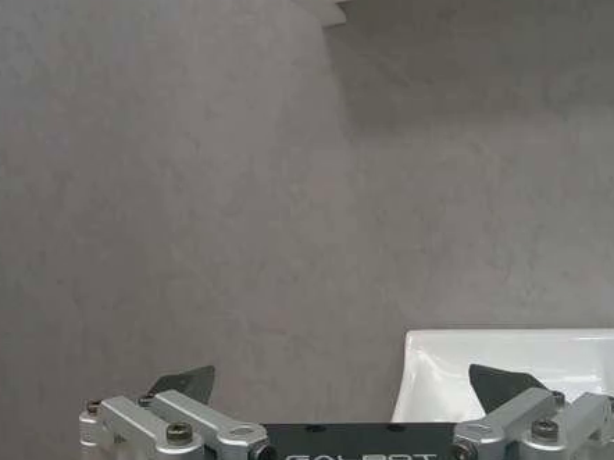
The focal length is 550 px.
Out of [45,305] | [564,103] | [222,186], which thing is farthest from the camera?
[45,305]

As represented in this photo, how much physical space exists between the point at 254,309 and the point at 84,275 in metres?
0.25

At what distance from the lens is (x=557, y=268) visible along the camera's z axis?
59.3cm

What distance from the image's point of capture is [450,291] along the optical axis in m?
0.63

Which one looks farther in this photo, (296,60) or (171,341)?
(171,341)

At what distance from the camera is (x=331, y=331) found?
2.222 feet

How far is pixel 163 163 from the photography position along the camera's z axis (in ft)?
2.27

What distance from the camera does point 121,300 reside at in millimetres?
749

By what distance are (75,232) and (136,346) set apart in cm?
17.8

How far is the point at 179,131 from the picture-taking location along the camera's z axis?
2.229 ft

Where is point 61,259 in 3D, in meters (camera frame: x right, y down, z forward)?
(-0.342, 0.041, 0.761)

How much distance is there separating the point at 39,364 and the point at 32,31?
0.47 meters

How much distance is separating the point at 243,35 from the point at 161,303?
36.0cm

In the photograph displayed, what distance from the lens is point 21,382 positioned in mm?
820

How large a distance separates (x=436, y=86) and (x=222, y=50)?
0.825 feet

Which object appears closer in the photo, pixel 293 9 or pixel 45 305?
pixel 293 9

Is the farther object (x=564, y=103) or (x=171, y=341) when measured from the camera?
(x=171, y=341)

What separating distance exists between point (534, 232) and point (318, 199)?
0.25 metres

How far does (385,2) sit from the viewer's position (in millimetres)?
592

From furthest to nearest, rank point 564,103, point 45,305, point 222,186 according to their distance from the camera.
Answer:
point 45,305, point 222,186, point 564,103

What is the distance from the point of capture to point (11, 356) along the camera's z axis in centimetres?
81.6

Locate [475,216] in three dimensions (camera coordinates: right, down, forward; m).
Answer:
(0.189, -0.015, 0.606)

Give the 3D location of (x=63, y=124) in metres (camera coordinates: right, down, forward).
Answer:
(-0.321, -0.139, 0.722)
